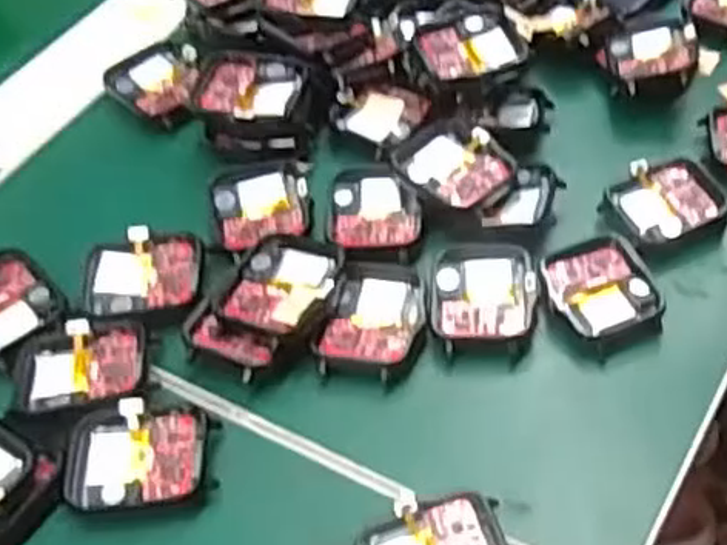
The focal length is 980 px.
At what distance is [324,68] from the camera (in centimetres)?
42.1

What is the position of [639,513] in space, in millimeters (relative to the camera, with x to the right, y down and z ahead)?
(89, 77, 301)

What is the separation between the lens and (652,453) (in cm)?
31.5

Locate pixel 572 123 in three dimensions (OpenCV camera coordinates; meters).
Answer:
(0.090, -0.064, 0.416)

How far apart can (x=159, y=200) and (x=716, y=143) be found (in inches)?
8.81

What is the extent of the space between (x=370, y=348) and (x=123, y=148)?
0.149 meters

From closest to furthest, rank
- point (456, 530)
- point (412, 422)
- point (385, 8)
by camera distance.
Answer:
point (456, 530) < point (412, 422) < point (385, 8)

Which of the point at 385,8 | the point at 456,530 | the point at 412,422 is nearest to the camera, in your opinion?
the point at 456,530

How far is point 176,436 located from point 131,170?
13.1cm

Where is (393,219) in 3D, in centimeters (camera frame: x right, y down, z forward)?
(1.3, -2.0, 38.4)

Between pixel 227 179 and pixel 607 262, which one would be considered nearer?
pixel 607 262

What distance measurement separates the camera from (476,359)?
34.6cm

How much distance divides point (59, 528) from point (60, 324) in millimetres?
80

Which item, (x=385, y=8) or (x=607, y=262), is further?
(x=385, y=8)

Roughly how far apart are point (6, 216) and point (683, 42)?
0.285 metres

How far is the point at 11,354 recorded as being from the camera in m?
0.364

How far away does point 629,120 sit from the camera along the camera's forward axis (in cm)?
41.8

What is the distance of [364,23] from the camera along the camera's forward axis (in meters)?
0.434

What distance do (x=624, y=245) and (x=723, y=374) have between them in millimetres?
61

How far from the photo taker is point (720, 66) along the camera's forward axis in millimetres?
431

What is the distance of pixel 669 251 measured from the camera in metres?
0.366

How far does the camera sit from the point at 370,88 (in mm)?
430
